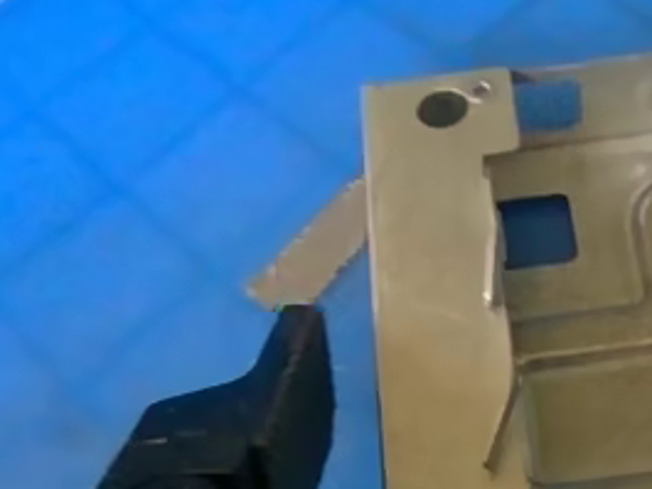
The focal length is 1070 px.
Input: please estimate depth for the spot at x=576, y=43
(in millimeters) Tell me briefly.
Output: Around 232 mm.
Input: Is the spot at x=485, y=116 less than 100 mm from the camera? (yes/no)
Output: no
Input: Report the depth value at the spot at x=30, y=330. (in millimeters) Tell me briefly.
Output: Depth: 227 mm.
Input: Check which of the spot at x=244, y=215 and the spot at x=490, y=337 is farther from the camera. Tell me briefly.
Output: The spot at x=244, y=215 is further.
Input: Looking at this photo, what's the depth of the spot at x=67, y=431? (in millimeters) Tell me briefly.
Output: Estimated at 210 mm.
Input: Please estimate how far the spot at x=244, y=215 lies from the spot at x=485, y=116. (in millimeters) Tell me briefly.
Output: Roughly 61 mm in a straight line.
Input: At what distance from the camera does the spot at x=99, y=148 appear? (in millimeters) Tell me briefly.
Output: I'd say 251 mm.
